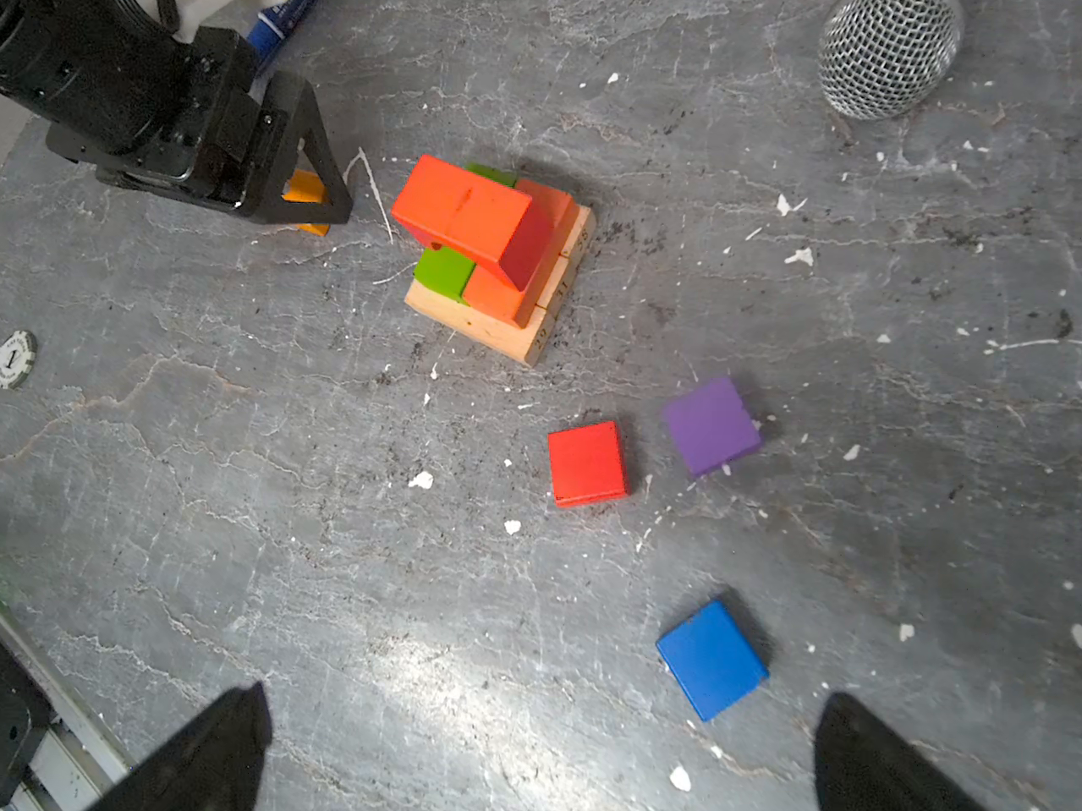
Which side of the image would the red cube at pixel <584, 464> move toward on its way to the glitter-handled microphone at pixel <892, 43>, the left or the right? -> right
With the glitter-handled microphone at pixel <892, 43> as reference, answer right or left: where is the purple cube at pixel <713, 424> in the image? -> left
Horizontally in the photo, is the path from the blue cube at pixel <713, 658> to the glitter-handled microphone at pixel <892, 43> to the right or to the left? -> right
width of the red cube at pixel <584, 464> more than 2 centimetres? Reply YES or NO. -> YES
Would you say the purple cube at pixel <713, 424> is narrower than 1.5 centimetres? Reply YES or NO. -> NO
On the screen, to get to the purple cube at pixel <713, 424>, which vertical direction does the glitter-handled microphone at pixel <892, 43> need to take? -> down
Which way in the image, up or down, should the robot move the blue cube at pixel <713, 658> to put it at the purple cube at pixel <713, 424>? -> up
